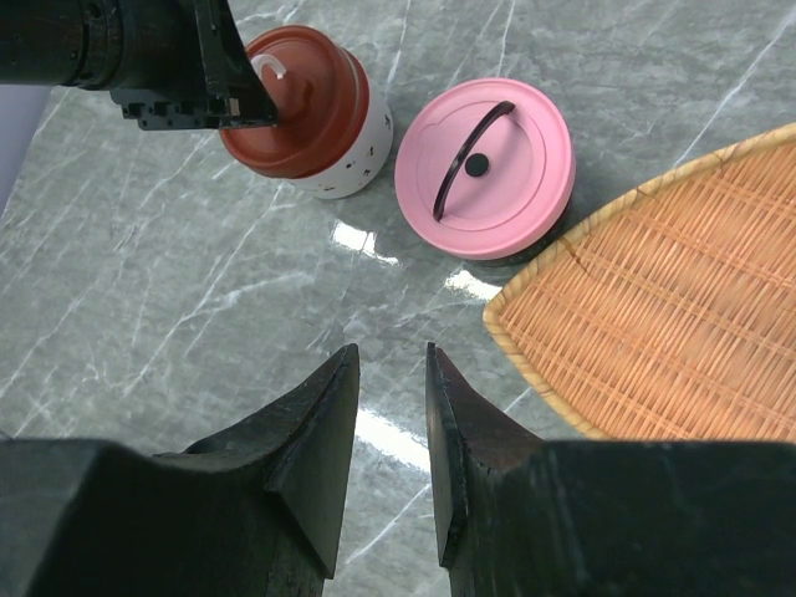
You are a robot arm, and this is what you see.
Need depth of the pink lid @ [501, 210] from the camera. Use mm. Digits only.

320

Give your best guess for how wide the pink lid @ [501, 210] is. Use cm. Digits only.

12.2

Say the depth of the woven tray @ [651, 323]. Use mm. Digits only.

343

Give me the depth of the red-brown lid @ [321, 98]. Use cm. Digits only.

36.1

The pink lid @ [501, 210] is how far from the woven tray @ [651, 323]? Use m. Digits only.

0.135

